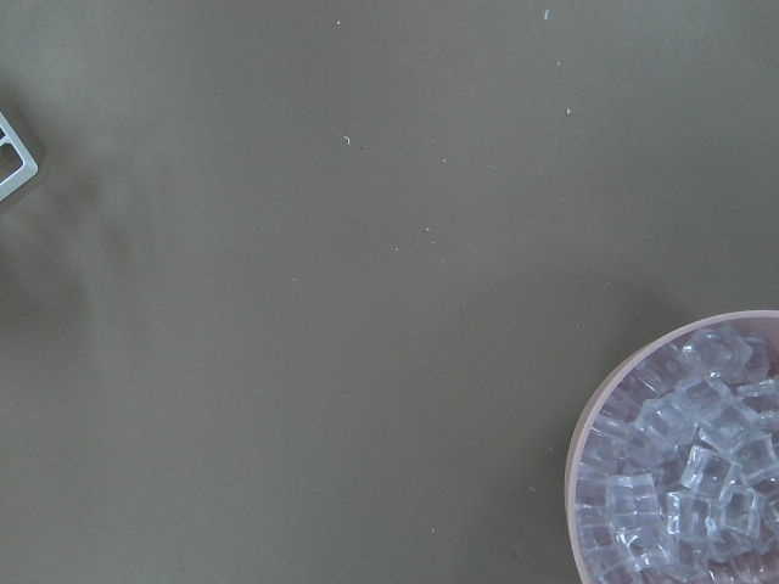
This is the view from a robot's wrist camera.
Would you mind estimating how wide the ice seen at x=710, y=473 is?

I'd say 2.5 cm.

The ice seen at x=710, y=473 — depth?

It's about 30.8 cm away.

